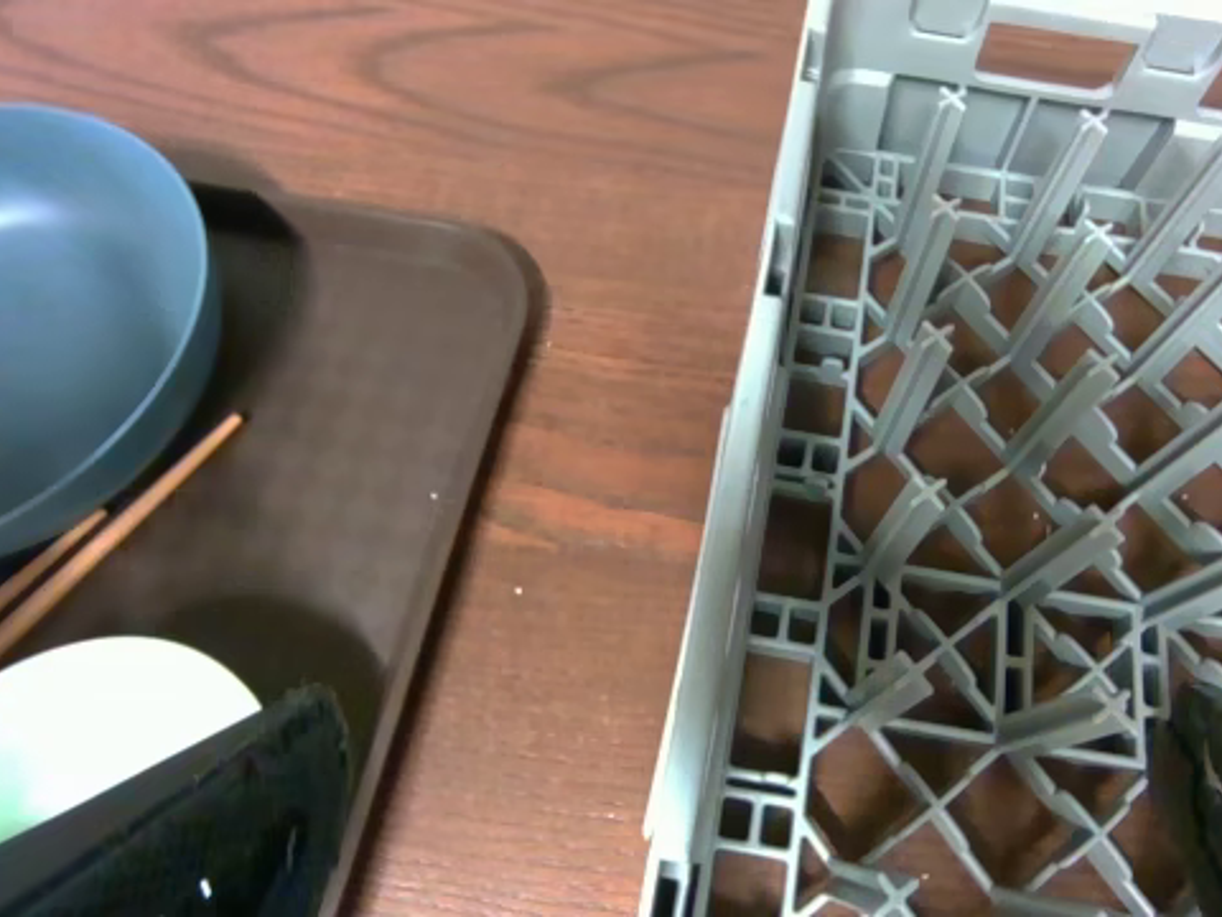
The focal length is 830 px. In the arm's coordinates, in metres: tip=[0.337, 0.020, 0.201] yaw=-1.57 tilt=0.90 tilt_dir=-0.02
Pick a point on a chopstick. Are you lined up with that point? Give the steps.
Chopstick: pixel (42, 602)
Spot straight below the gripper: (720, 823)
Error right in the picture ≈ -0.248 m
Error up in the picture ≈ 0.072 m
Picture right, in the arm's axes = (cos(yaw), sin(yaw)) = (cos(-1.57), sin(-1.57)) = (0.001, -1.000)
Picture up, in the arm's axes = (-sin(yaw), cos(yaw)) = (1.000, 0.001)
Move = error right × picture right + error up × picture up = -0.248 × (0.001, -1.000) + 0.072 × (1.000, 0.001) = (0.072, 0.248) m
New position = tip + move = (0.337, 0.020) + (0.072, 0.248) = (0.409, 0.268) m
Length of the move = √(0.072² + 0.248²) = 0.258 m
Lined up (within 0.02 m)? 0.258 ≥ 0.02, so no
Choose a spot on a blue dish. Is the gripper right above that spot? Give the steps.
Blue dish: pixel (75, 309)
Spot straight below the gripper: (720, 823)
Error right in the picture ≈ -0.281 m
Error up in the picture ≈ 0.199 m
Picture right, in the arm's axes = (cos(yaw), sin(yaw)) = (cos(-1.57), sin(-1.57)) = (0.001, -1.000)
Picture up, in the arm's axes = (-sin(yaw), cos(yaw)) = (1.000, 0.001)
Move = error right × picture right + error up × picture up = -0.281 × (0.001, -1.000) + 0.199 × (1.000, 0.001) = (0.199, 0.281) m
New position = tip + move = (0.337, 0.020) + (0.199, 0.281) = (0.536, 0.301) m
Length of the move = √(0.199² + 0.281²) = 0.344 m
Lined up (within 0.02 m)? 0.344 ≥ 0.02, so no
